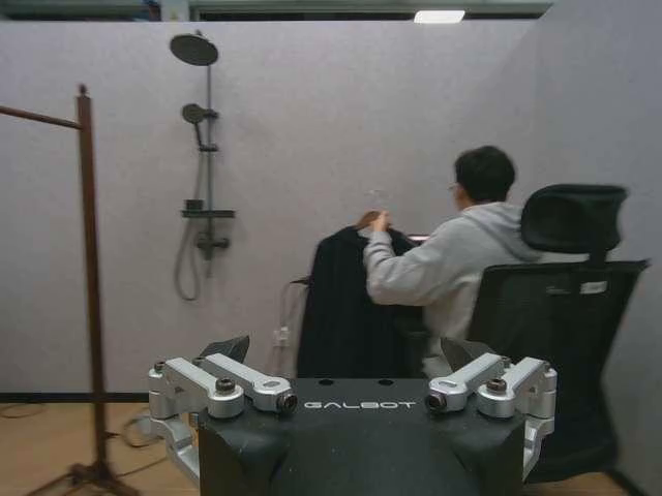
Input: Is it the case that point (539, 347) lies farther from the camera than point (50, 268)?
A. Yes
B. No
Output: B
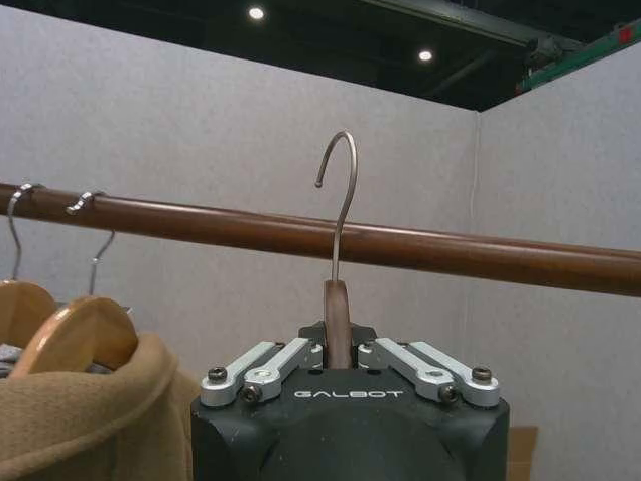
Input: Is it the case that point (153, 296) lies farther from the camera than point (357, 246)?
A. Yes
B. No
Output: A
